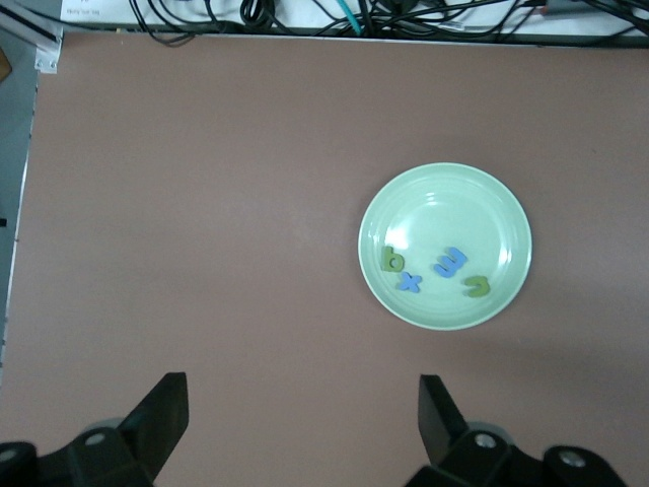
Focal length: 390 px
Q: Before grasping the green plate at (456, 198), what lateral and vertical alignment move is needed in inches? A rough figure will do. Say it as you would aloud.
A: Seven inches to the right, four inches up
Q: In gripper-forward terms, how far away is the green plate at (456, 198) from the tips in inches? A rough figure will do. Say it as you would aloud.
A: Thirteen inches
